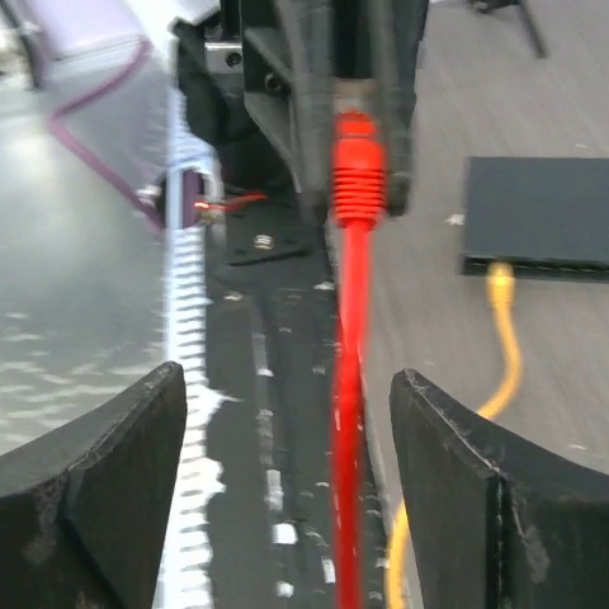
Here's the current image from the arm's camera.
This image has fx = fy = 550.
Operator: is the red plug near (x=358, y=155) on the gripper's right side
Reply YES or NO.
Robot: YES
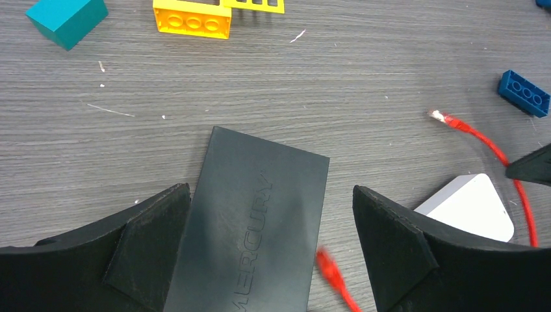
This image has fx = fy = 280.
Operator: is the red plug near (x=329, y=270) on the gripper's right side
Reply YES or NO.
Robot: YES
